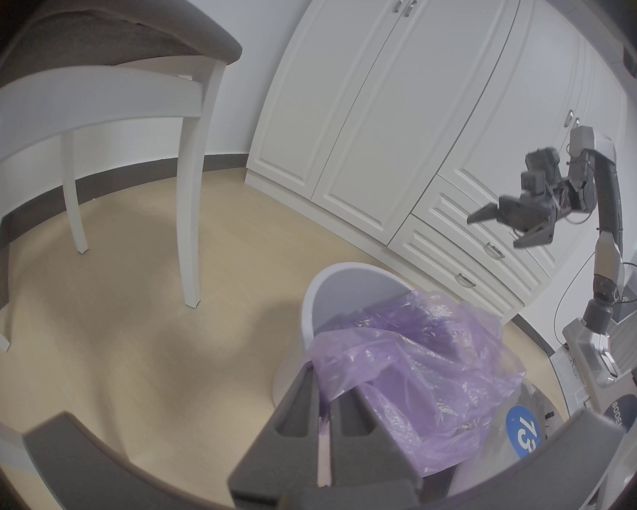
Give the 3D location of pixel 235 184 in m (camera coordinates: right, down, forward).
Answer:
(-0.426, -0.369, 0.902)

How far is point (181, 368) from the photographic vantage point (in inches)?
9.76

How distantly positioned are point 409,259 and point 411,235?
11.1 cm

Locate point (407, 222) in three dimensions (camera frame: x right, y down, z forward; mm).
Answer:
(361, -136, 721)

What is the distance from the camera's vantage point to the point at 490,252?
614 millimetres

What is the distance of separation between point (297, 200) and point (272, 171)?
18.7 centimetres

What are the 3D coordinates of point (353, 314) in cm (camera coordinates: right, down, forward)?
(5.6, 9.4, 28.7)

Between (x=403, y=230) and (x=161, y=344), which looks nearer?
(x=161, y=344)

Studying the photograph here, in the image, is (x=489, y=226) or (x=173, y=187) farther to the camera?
(x=173, y=187)

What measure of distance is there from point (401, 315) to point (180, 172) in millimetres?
356

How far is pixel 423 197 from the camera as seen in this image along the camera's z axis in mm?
657

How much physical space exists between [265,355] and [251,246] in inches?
13.63

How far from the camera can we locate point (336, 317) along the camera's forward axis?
286 millimetres

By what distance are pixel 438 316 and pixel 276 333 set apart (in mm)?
317

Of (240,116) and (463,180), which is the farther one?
(240,116)

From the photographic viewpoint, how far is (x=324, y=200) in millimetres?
822

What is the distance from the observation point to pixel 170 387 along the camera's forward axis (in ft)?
0.707

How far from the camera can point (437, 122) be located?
20.78 inches

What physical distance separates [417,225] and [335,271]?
0.626 meters

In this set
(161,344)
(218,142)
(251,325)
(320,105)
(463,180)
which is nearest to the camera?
(161,344)

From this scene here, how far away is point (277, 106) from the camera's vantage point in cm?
70.8

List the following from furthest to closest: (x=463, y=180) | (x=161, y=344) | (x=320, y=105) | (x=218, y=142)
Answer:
(x=218, y=142) → (x=320, y=105) → (x=463, y=180) → (x=161, y=344)

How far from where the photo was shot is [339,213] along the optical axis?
823 millimetres
